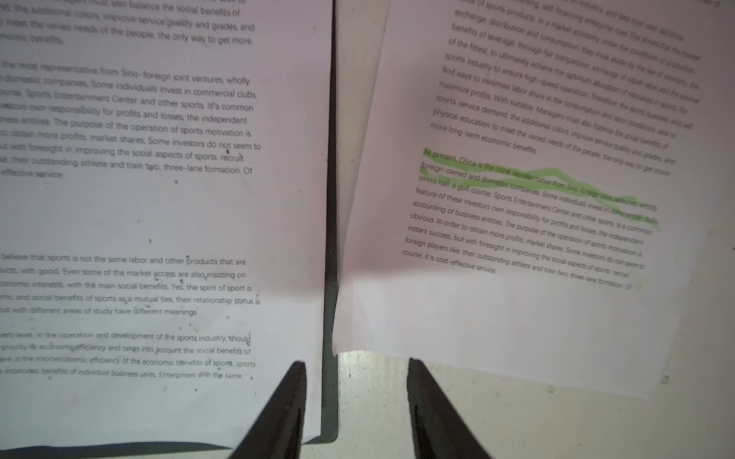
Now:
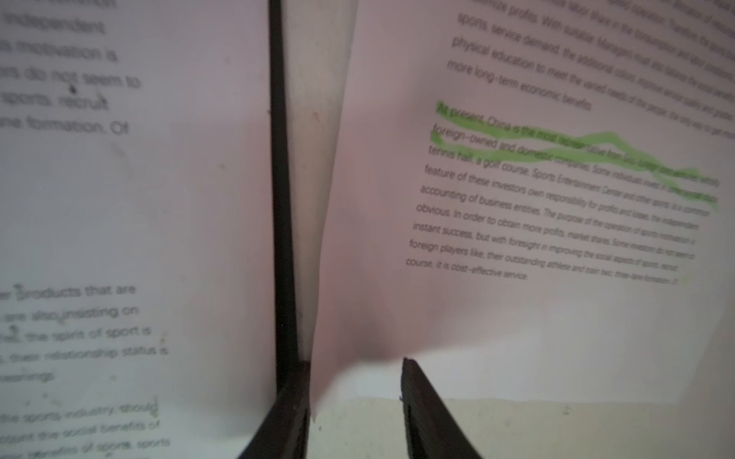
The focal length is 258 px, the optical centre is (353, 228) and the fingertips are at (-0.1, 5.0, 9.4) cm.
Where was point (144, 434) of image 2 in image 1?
[240, 357]
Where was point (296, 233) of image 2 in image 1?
[338, 233]
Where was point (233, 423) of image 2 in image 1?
[295, 357]
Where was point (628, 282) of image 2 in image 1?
[583, 282]
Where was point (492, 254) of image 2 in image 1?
[466, 252]
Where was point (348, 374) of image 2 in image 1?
[364, 334]
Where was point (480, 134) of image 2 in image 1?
[454, 168]
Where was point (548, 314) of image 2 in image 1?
[516, 302]
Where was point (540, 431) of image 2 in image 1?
[527, 406]
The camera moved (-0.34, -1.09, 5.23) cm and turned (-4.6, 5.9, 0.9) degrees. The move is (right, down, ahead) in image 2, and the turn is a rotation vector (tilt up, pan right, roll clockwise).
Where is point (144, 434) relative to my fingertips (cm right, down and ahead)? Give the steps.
Same point in image 1: (240, 357)
Lens distortion: small
With the camera's turn undone = (240, 357) rotated by (4.6, -5.9, -0.9) degrees = (214, 340)
Shift in y = 340 − 434 = -94 px
Pixels from centre = 340 − 228 = 112 px
Depth = (focal length × move down − pixels from centre × move ahead) ÷ shift = (258 × (-1.09) − 112 × 5.23) ÷ (-94) = (-281.22 − 585.76) ÷ (-94) = -866.98 ÷ (-94) = 9.2 cm
Right of the camera ≈ -7.5 cm
Down from the camera ≈ 6.9 cm
From the fingertips = (right, down, depth) − fingertips = (-7.5, 6.9, 9.2) − (-0.1, 5.0, 9.4) = (-7.4, 1.9, -0.2) cm
Would the fingertips close on that exact spot? no
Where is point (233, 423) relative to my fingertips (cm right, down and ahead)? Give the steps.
Same point in image 1: (295, 357)
Lens distortion: small
With the camera's turn undone = (295, 357) rotated by (4.6, -5.9, -0.9) degrees = (271, 336)
Shift in y = 336 − 423 = -87 px
Pixels from centre = 336 − 228 = 108 px
Depth = (focal length × move down − pixels from centre × move ahead) ÷ shift = (258 × (-1.09) − 108 × 5.23) ÷ (-87) = (-281.22 − 564.84) ÷ (-87) = -846.06 ÷ (-87) = 9.7 cm
Right of the camera ≈ -4.5 cm
Down from the camera ≈ 6.9 cm
From the fingertips = (right, down, depth) − fingertips = (-4.5, 6.9, 9.7) − (-0.1, 5.0, 9.4) = (-4.4, 1.9, 0.3) cm
Would the fingertips close on that exact spot? maybe
